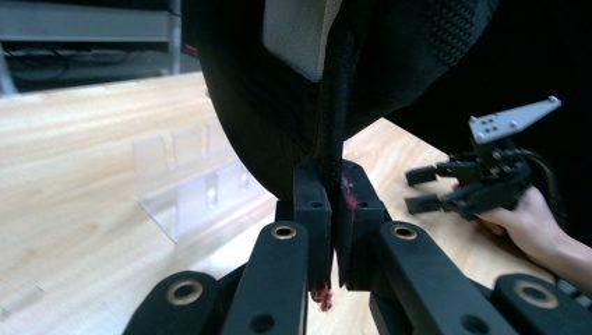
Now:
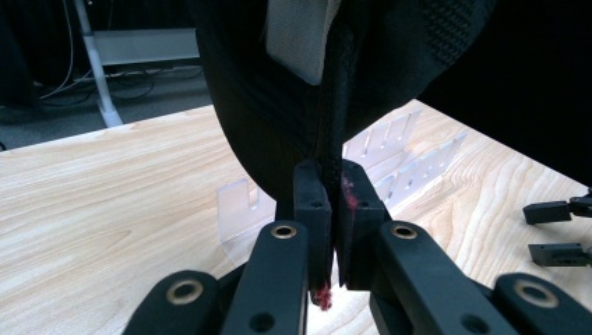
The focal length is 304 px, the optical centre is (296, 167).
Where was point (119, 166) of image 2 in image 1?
[27, 133]
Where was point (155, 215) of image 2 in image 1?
[70, 178]
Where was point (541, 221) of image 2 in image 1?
[416, 182]
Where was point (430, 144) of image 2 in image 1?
hidden
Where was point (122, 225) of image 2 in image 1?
[32, 186]
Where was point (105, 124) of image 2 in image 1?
hidden
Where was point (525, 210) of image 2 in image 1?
[407, 175]
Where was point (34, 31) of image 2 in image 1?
out of view
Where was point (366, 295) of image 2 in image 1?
hidden
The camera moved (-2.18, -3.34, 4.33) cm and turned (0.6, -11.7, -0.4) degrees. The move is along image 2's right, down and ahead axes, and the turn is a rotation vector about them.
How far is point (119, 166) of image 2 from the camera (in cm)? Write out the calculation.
In image 1: (27, 133)
Lens distortion: small
Corrected for the turn = (27, 133) rotated by (-0.6, 11.7, 0.4) degrees = (122, 139)
Parallax in y = 139 - 166 = -27 px
Pixels from centre = 139 - 167 = -28 px
Depth = (focal length × move down - pixels from centre × move ahead) / parallax = (304 × (-3.34) - (-28) × 4.33) / (-27) = (-1015.36 - (-121.24)) / (-27) = -894.12 / (-27) = 33.1 cm
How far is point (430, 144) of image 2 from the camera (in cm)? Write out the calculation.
In image 1: hidden, so can't triangulate
Depth ≈ 45.9 cm
